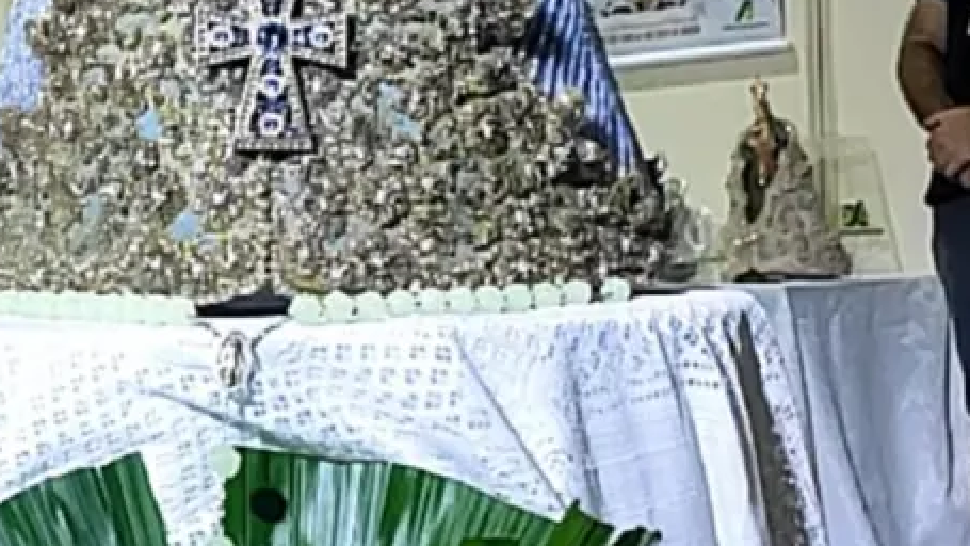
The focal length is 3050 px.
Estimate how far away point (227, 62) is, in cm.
186.1
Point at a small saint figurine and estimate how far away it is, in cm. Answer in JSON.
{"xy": [777, 207], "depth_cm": 463.3}
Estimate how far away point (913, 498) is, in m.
4.226
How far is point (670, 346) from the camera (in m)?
1.706
